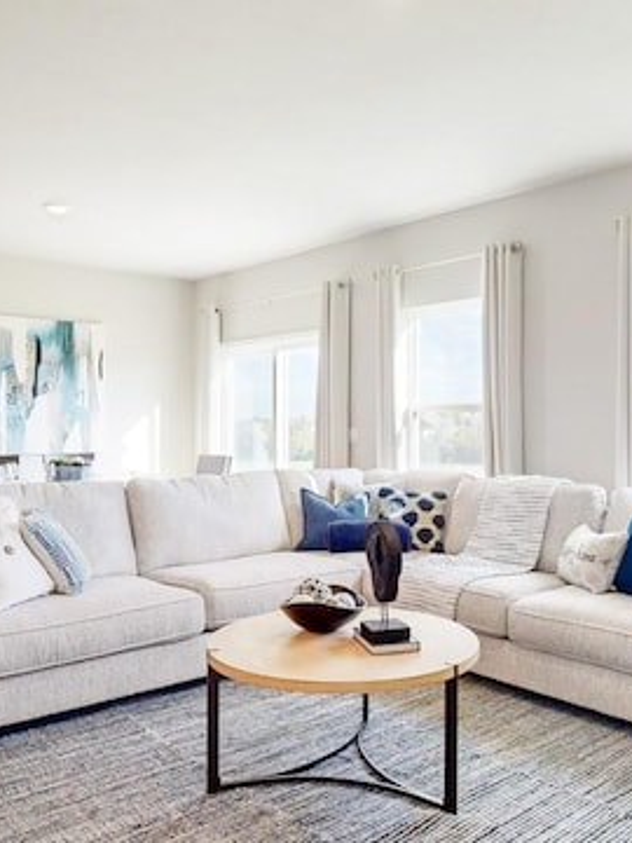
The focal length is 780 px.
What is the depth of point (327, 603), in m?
2.541
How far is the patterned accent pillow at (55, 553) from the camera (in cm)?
327.0
